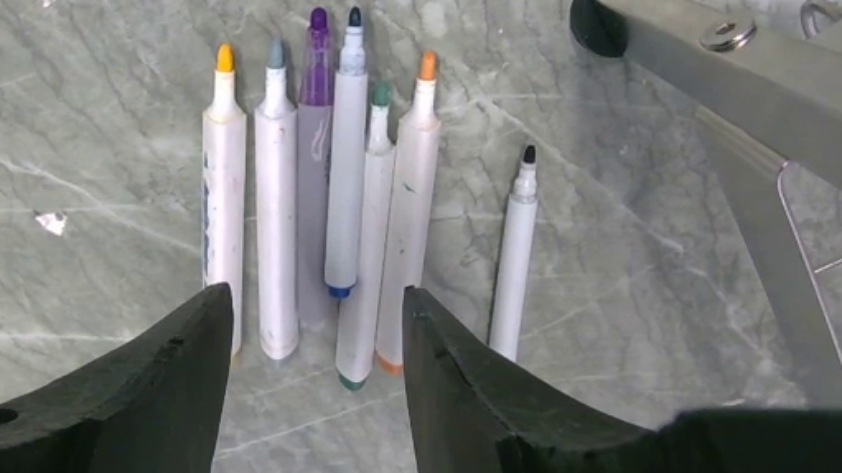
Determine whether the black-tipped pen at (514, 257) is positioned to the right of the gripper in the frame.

Yes

